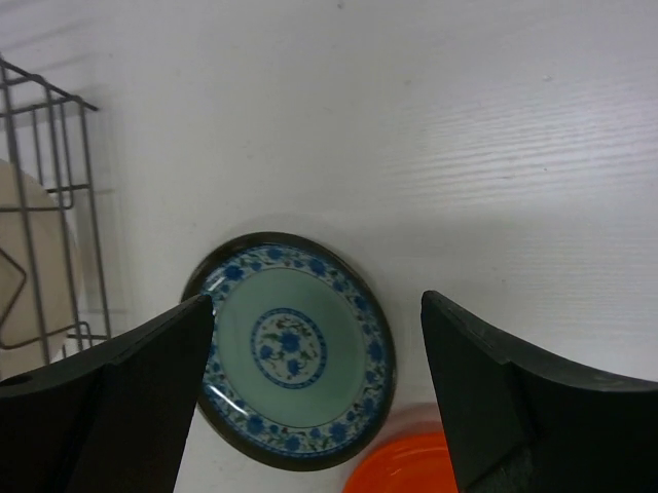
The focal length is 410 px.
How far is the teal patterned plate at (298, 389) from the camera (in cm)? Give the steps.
Physical size ≈ 14.9 cm
Edge pixels: (274, 233), (311, 470)
Apparent size = √((311 - 274)² + (470 - 233)²) = 240 px
Depth = focal length · physical size / apparent size = 410 · 14.9 / 240 = 25.5 cm
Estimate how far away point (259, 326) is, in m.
0.27
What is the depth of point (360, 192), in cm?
23.7
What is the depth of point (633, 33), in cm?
18.4
